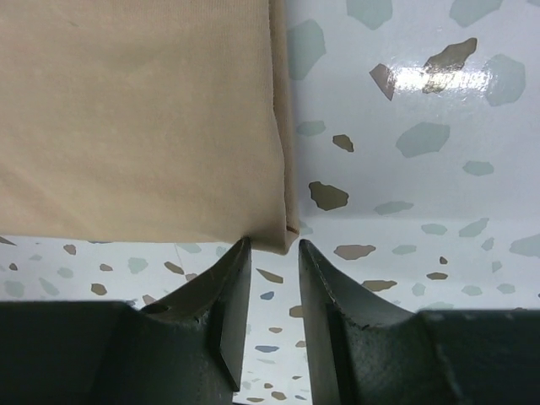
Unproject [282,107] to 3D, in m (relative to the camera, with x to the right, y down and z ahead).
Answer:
(0.002, -0.038, 0.125)

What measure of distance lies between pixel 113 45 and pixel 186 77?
0.027 meters

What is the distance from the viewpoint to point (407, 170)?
139 millimetres

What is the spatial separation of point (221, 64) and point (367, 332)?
0.102 m

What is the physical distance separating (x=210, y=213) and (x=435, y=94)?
0.345ft

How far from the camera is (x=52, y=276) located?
9.37 inches

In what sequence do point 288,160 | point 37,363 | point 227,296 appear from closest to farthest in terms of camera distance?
point 37,363, point 227,296, point 288,160

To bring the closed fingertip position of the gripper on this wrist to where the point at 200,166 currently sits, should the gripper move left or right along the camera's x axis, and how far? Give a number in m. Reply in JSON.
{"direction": "left", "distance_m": 0.031}

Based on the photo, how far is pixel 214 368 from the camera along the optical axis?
6.9 centimetres

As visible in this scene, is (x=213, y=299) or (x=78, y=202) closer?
(x=213, y=299)

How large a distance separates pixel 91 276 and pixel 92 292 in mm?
22

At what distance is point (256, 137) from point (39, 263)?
199mm

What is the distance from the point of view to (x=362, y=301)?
0.261 ft

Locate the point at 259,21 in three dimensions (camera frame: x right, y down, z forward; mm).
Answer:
(-5, -59, 104)

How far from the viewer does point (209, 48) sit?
0.112 metres

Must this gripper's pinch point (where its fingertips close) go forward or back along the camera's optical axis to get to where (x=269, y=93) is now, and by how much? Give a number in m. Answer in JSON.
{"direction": "back", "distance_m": 0.031}

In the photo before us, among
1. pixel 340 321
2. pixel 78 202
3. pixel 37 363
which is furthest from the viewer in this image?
pixel 78 202

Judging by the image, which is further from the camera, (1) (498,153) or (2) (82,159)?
(2) (82,159)

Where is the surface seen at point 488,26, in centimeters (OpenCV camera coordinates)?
(6.6, -5.7, 10.2)

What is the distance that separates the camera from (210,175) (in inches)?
5.70

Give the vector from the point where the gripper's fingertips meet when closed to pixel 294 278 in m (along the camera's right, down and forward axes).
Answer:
(0.012, 0.024, 0.047)

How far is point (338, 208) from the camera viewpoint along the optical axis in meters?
0.158

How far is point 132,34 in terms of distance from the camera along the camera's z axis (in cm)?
11.1

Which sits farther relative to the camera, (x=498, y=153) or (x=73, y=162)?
(x=73, y=162)

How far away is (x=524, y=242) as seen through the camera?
154 mm

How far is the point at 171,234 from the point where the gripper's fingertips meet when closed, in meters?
0.054

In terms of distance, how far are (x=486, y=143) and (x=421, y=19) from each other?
0.054 metres
